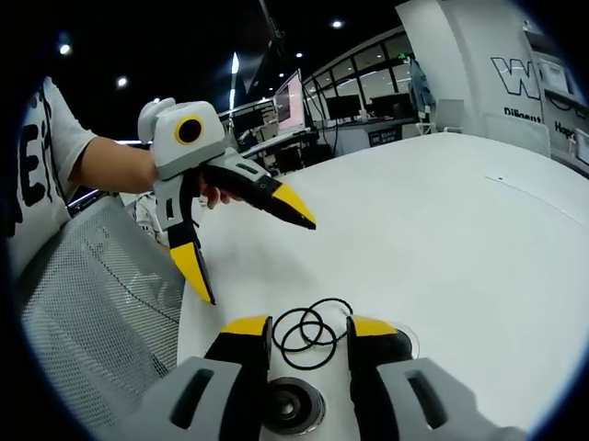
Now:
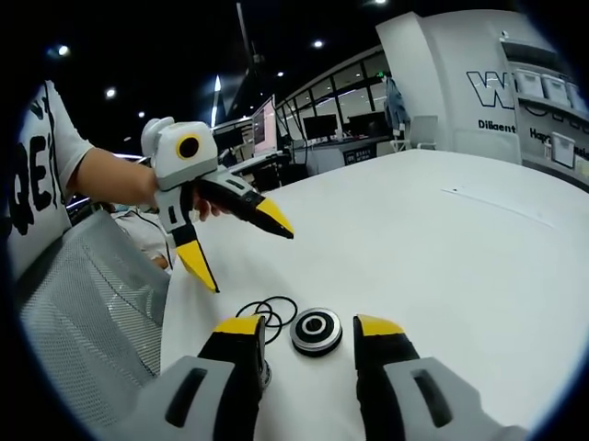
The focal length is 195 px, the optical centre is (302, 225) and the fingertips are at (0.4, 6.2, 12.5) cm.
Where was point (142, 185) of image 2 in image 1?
[144, 172]
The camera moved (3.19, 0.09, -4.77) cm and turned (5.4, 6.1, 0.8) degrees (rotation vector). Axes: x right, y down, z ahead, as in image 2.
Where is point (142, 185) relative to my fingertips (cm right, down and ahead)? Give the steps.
Match in image 1: (144, 172)
Lens distortion: too large to triangulate
Depth by eye ≈ 19.0 cm
Right of the camera ≈ -21.4 cm
Down from the camera ≈ -5.3 cm
Offset = (right, down, depth) - fingertips = (-21.4, -5.3, 19.0) - (0.4, 6.2, 12.5) = (-21.8, -11.5, 6.5) cm
Would the fingertips close on that exact spot? no
